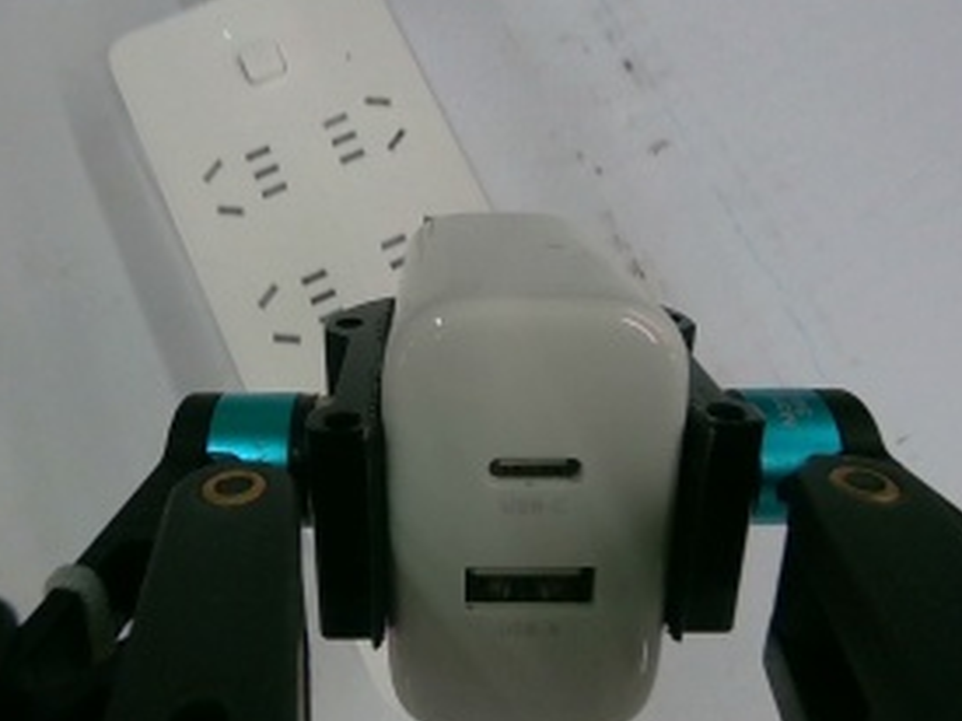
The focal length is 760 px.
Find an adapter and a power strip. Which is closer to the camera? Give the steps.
Adapter: pixel (533, 372), depth ≈ 7.4 cm
Power strip: pixel (306, 162), depth ≈ 22.6 cm
Depths: 7.4 < 22.6
Closer: adapter
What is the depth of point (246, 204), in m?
0.223
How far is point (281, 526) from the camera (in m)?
0.066
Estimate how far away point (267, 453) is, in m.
0.082
